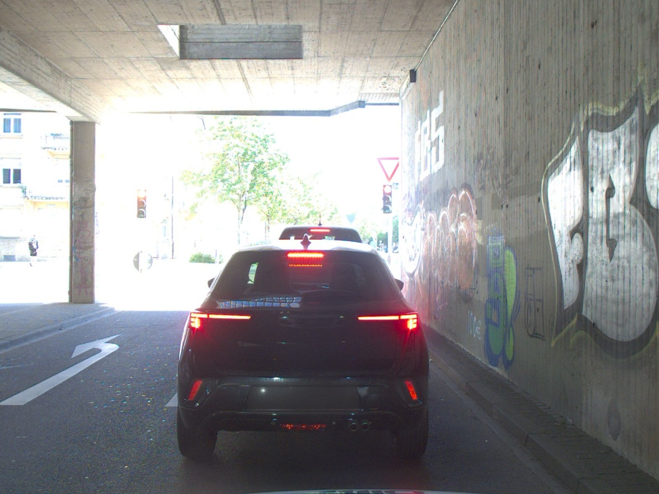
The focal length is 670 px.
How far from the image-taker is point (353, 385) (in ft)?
14.0

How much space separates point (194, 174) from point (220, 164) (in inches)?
109

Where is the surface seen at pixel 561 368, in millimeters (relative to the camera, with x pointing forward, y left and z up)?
(5833, -2043, -1017)

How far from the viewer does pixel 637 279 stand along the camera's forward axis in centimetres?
450

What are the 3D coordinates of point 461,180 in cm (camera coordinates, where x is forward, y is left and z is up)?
(971, -193, 94)

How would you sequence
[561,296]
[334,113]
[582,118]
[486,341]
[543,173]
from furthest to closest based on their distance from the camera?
1. [334,113]
2. [486,341]
3. [543,173]
4. [561,296]
5. [582,118]

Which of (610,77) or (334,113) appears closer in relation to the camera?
(610,77)

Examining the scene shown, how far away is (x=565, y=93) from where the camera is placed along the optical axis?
5.75 meters

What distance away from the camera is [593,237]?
5.18 m

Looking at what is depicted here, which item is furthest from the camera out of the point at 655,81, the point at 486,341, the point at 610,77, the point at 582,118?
the point at 486,341

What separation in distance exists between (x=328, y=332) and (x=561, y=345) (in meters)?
2.57

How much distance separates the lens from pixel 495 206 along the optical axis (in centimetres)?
788

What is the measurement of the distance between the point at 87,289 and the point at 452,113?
9.48 meters

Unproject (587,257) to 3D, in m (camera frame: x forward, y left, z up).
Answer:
(5.32, -2.07, -0.08)

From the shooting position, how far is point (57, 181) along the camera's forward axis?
1862 inches

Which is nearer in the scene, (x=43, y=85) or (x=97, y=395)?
(x=97, y=395)

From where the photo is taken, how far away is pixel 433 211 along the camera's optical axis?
11.8 m

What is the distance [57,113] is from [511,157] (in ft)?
34.6

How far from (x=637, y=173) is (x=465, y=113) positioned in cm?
511

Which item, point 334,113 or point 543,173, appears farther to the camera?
point 334,113

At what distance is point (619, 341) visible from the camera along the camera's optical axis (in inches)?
186

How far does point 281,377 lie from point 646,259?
2.51m

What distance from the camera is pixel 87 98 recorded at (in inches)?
581
